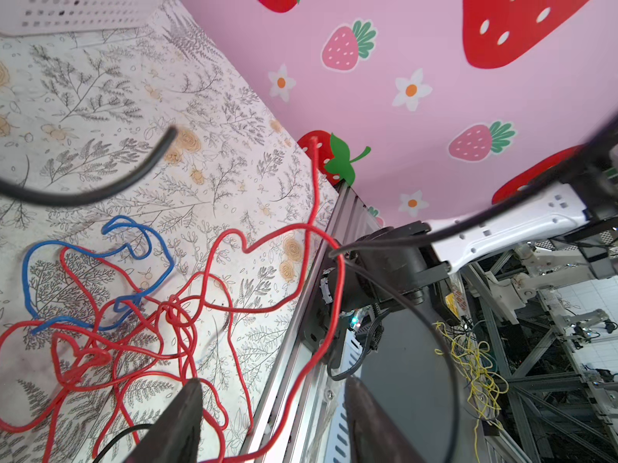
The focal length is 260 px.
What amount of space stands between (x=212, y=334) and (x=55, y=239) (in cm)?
14.8

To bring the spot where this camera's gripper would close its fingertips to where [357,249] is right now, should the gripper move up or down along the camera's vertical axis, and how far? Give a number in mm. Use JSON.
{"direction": "up", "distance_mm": 32}

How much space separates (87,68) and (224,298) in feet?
0.924

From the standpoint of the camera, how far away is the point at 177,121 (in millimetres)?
327

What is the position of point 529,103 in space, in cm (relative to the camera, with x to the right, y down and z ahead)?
(35.4, -19.5, 48.5)

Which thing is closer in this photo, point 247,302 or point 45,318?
point 45,318

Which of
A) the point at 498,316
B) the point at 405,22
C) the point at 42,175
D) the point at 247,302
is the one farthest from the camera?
the point at 498,316

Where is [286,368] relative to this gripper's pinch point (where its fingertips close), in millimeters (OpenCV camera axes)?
(-14, 90, 193)

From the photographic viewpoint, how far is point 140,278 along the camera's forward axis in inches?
8.31

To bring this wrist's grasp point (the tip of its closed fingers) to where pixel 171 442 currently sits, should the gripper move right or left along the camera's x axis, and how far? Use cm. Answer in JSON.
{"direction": "left", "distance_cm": 2.1}

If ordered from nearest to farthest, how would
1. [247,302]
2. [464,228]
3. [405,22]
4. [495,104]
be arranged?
1. [247,302]
2. [464,228]
3. [405,22]
4. [495,104]

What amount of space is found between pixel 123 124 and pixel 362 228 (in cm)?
46.1

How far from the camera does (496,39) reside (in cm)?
45.2

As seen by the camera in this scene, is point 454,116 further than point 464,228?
Yes

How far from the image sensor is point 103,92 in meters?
0.266

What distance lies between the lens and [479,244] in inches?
12.59

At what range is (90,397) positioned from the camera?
0.156 metres

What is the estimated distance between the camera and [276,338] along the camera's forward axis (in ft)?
0.958

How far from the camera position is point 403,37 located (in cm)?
47.4

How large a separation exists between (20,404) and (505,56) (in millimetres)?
676

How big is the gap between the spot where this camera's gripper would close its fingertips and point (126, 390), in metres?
0.157

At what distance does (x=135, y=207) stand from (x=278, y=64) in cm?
43.6

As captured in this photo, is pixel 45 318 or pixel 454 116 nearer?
pixel 45 318

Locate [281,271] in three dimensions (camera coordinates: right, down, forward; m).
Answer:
(-0.040, 0.051, 0.346)

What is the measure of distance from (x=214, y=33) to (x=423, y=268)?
0.579 meters

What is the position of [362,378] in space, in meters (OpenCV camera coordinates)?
(0.071, 0.191, 0.362)

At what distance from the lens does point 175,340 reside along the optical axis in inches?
8.33
